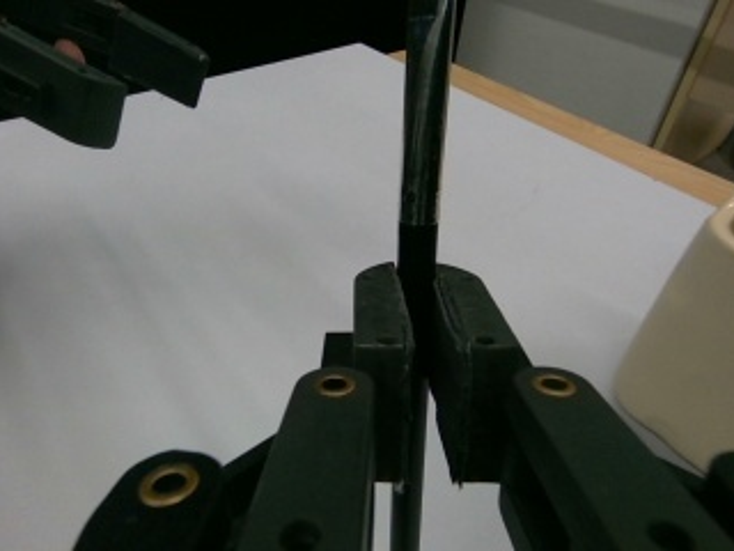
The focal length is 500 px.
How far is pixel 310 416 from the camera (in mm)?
63

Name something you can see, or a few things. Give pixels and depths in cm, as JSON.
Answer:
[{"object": "pen", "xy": [425, 138], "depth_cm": 8.3}]

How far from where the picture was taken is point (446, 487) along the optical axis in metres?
0.21

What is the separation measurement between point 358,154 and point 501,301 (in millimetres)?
194

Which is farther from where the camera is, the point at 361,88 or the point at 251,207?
the point at 361,88

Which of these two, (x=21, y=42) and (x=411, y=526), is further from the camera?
(x=21, y=42)

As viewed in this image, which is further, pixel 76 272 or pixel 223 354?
pixel 76 272

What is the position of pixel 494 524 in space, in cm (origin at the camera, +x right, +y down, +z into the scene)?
(5.2, 10.2, 20.3)

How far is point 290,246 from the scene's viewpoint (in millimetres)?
333

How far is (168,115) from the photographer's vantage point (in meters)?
0.47

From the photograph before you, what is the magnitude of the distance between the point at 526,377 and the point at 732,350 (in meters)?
0.16

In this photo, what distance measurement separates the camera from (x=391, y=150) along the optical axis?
43.4 centimetres

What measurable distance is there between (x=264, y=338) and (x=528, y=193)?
237mm

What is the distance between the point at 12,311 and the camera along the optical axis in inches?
11.17

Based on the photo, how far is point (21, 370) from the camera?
253 millimetres

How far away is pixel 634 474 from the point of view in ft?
0.17

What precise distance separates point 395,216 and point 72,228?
223 millimetres

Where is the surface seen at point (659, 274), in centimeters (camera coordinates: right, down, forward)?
(19.1, -0.1, 32.2)
